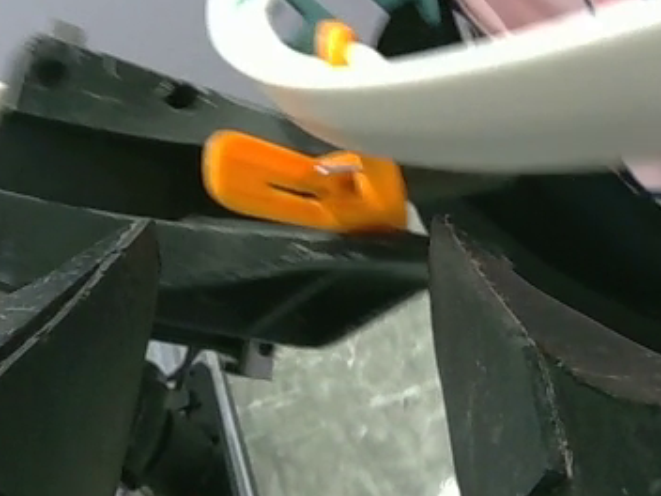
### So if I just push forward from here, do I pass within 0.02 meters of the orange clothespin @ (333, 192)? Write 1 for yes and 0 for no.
1

